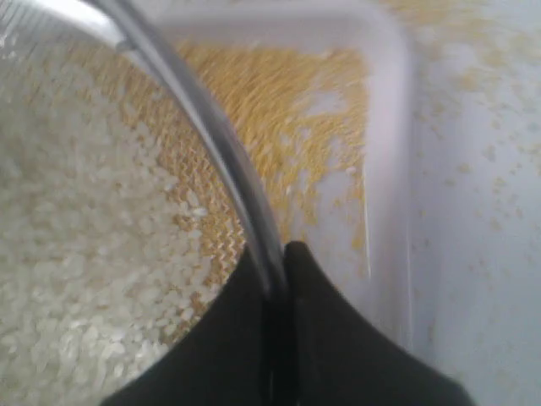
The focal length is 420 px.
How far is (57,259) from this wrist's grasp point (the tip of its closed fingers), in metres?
0.067

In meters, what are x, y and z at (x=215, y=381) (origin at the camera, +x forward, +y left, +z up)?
(0.064, 0.008, -0.030)

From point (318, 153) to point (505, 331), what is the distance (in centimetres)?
11.4

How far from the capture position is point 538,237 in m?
0.182

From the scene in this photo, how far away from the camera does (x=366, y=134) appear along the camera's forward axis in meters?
0.186

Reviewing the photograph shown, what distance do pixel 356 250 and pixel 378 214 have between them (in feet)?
0.064

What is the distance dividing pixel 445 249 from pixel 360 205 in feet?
0.139

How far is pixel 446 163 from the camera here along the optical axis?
0.186 m

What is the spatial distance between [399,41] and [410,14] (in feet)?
0.038

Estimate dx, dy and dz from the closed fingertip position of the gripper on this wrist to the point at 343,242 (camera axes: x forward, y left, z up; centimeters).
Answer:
(7.1, -3.5, 0.6)

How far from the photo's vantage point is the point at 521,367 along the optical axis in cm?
18.7

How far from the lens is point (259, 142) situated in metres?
0.191

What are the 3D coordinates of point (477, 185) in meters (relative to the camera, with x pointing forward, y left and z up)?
(0.184, -0.091, 0.000)

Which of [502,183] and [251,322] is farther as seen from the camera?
[502,183]

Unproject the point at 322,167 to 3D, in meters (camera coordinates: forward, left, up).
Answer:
(0.189, -0.024, 0.009)

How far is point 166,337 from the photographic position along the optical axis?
144mm

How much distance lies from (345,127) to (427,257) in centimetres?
7.0

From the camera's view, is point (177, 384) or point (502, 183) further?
point (502, 183)

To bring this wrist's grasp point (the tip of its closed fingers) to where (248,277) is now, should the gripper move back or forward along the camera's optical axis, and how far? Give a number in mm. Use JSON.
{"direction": "back", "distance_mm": 25}

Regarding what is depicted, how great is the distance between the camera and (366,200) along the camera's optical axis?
0.189 m

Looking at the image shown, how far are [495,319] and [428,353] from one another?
0.033 meters

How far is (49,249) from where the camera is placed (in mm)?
132

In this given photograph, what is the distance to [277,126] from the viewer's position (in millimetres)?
190

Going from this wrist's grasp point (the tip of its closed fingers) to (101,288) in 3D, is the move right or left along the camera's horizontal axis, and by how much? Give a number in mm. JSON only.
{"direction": "left", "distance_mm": 52}

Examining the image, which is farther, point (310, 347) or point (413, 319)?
point (413, 319)
